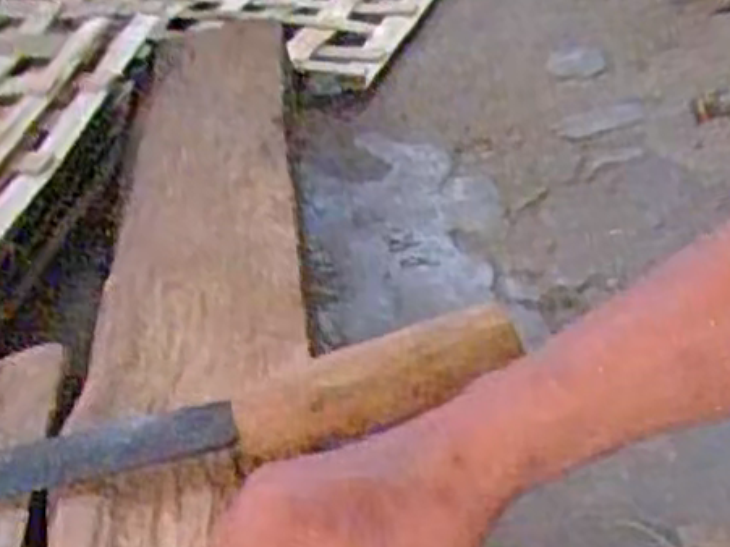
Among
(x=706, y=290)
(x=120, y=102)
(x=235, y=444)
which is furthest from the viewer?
(x=120, y=102)

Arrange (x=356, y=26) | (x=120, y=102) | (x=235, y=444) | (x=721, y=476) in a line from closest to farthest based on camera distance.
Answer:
(x=235, y=444), (x=721, y=476), (x=120, y=102), (x=356, y=26)

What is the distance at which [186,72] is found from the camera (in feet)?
2.59

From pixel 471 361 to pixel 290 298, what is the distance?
143 millimetres

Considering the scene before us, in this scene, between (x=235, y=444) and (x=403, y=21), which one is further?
(x=403, y=21)

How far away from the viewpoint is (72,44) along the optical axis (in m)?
0.79

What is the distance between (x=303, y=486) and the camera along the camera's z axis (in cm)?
38.6

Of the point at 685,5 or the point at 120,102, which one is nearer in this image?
the point at 120,102

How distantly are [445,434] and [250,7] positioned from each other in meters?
0.75

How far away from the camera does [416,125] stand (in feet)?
2.77

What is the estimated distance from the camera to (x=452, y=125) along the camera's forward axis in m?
0.84

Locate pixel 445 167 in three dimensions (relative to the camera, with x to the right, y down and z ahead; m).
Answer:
(0.057, -0.075, 0.802)

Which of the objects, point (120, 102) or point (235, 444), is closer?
point (235, 444)

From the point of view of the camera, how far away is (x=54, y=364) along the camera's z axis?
1.887ft

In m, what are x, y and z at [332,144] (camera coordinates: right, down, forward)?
(-0.024, -0.094, 0.825)

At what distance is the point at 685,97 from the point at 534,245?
9.33 inches

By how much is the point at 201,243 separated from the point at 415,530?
0.964ft

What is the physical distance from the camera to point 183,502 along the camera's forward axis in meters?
0.48

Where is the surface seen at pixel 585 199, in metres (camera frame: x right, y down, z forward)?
(0.148, -0.050, 0.763)

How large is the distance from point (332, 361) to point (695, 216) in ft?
1.06

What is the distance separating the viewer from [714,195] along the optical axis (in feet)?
2.45

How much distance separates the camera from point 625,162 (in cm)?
78.6

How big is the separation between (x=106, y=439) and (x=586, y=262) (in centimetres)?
32.0
